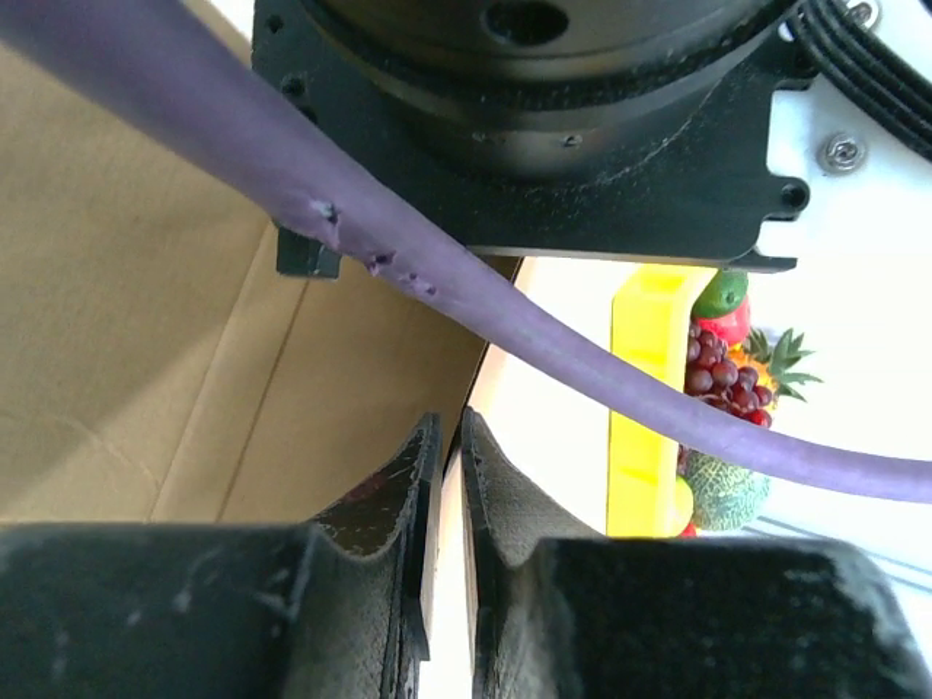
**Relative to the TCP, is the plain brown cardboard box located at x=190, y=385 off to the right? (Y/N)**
N.

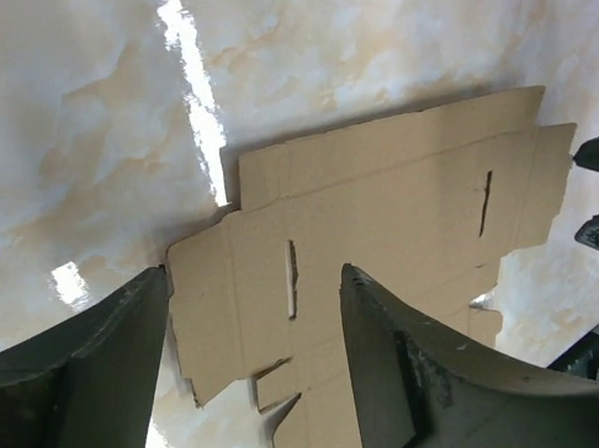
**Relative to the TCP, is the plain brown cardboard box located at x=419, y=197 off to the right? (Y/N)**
Y.

